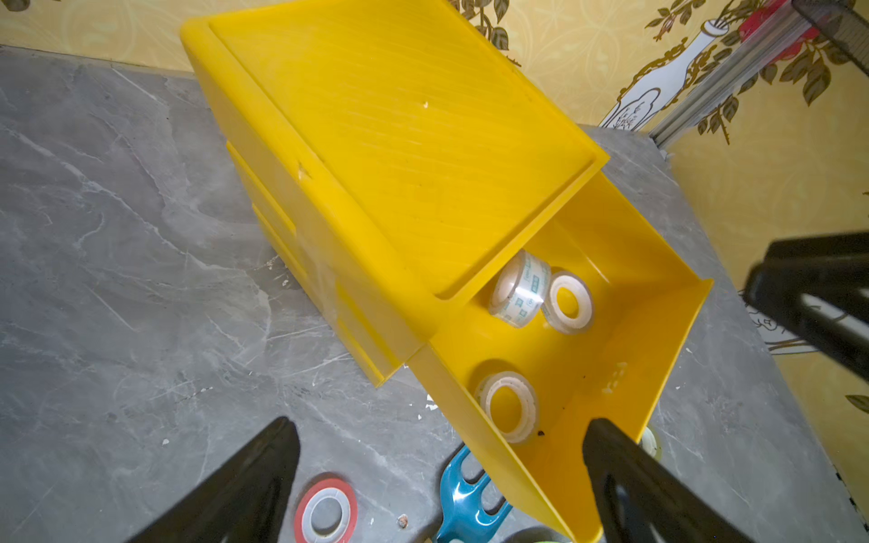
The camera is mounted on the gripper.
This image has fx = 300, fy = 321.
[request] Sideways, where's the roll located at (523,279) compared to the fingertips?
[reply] It comes to 5.5 cm to the right.
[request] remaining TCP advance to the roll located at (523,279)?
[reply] Something like 10.6 cm.
